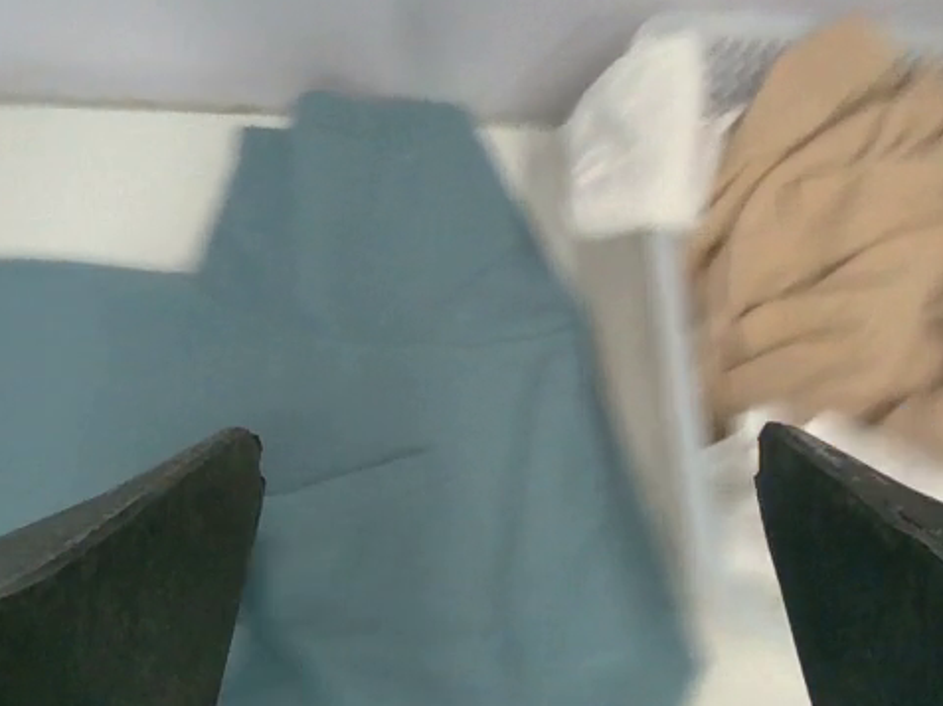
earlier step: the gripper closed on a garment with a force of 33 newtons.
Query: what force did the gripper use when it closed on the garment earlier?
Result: it used a force of 33 newtons.
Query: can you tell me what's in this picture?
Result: a blue-grey piece of cloth is spread on a pale surface between two dark gripper fingers, with a white basket holding tan and white fabric on the right.
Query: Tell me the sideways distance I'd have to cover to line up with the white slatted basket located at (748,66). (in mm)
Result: right 141mm
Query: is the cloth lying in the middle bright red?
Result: no, it's blue-grey.
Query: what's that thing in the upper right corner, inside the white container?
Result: it's a crumpled piece of tan fabric.
